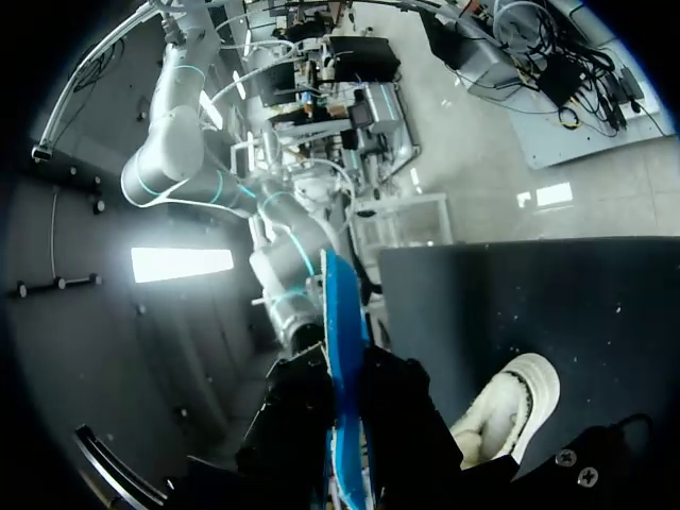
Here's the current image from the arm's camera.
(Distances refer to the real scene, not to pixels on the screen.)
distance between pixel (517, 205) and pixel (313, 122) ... 1.85 metres
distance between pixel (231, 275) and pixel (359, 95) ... 5.00 metres
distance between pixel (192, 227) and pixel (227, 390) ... 3.21 metres
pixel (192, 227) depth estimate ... 3.30 metres
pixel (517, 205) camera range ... 0.80 metres
